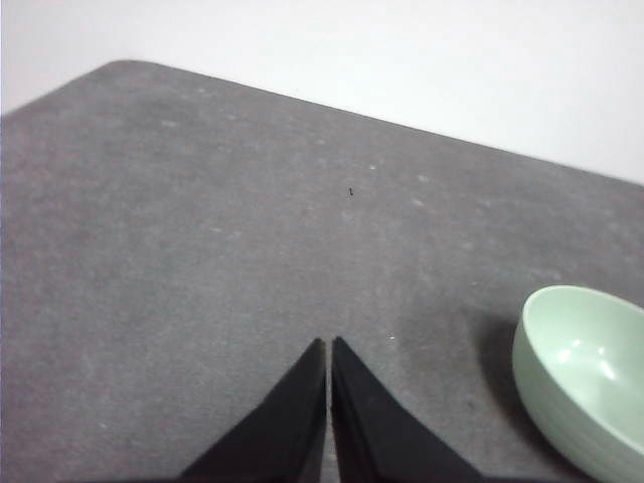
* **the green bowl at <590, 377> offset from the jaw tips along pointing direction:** 15.2 cm
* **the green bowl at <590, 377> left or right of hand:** right
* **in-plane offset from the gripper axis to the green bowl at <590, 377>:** right by 17.4 cm, then down by 12.2 cm
